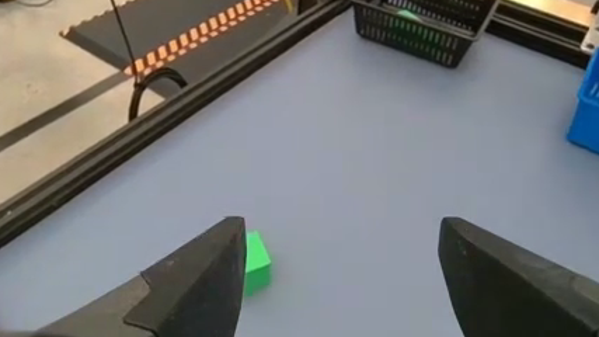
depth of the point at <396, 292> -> Estimated at 332 mm.
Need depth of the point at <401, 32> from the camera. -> I'd estimate 527 mm.
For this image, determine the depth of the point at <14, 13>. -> Its depth is about 2180 mm.
